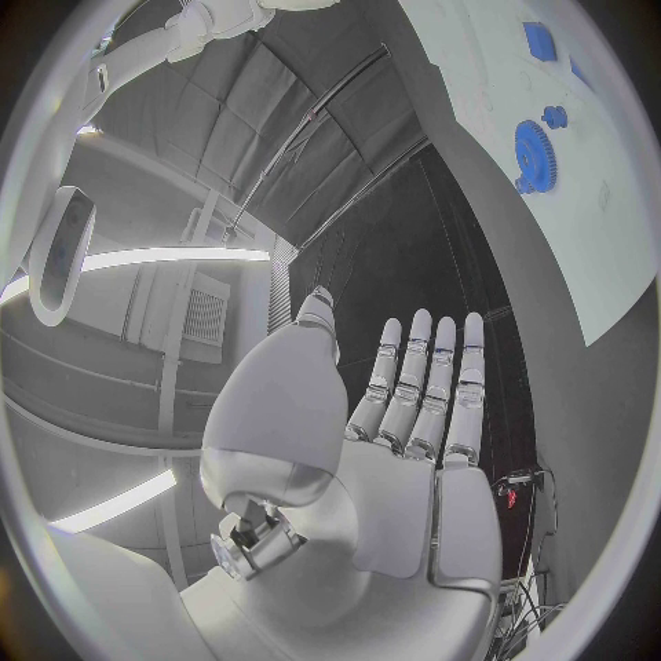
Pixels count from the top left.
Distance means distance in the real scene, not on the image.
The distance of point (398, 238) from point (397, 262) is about 10.6 centimeters.
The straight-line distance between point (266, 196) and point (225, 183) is 31.8 centimeters.
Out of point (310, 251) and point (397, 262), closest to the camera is point (397, 262).
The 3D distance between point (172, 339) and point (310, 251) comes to 178.9 centimeters.
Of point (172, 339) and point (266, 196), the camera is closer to point (266, 196).
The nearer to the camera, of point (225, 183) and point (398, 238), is point (398, 238).
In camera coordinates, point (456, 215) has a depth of 67.5 centimeters.
